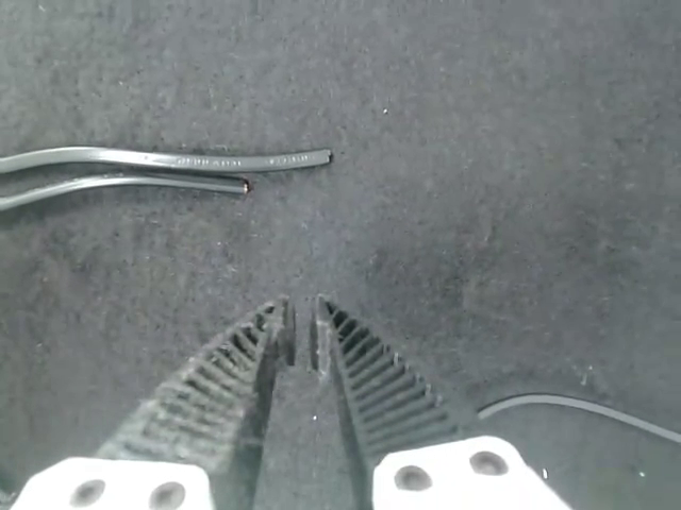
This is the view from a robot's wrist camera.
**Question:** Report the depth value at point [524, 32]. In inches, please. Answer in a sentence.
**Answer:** Looking through the camera, point [524, 32] is about 6.1 inches away.

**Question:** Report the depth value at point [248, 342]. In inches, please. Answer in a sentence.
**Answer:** Looking through the camera, point [248, 342] is about 4.6 inches away.

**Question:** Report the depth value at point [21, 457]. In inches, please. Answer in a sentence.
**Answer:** Looking through the camera, point [21, 457] is about 6.4 inches away.

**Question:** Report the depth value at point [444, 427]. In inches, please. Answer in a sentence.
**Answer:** Looking through the camera, point [444, 427] is about 3.5 inches away.

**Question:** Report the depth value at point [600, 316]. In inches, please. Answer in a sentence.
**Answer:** Looking through the camera, point [600, 316] is about 6.2 inches away.

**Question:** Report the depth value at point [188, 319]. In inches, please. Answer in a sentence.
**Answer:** Looking through the camera, point [188, 319] is about 6.3 inches away.

